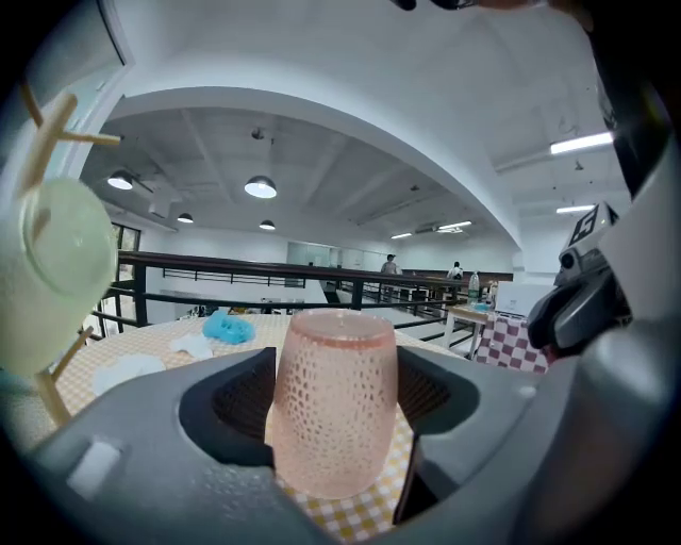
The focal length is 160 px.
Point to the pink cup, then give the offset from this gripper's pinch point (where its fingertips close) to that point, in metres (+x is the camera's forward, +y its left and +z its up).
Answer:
(334,400), offset (-0.047, 0.009, -0.007)

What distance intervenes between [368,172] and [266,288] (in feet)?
17.852

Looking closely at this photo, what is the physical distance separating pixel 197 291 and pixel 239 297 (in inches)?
67.90

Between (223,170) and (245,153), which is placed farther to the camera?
(223,170)

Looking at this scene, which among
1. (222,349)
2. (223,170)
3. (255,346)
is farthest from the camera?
(223,170)

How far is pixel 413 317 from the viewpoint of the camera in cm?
360.8

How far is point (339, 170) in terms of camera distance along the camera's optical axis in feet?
12.498

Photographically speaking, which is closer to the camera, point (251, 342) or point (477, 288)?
point (251, 342)

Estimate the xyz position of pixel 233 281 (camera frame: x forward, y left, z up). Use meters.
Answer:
(5.645, 3.991, -0.448)

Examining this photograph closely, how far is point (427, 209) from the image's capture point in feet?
15.852

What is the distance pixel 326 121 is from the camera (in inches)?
39.97

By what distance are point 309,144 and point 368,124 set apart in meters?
2.548

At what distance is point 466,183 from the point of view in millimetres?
1596

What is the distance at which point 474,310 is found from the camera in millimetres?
1079

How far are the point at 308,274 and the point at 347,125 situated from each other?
48.26 inches

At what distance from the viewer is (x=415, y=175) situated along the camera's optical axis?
340.4cm

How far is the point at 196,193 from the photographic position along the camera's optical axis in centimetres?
419.5

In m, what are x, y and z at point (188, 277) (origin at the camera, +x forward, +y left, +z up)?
(4.945, 5.695, -0.281)
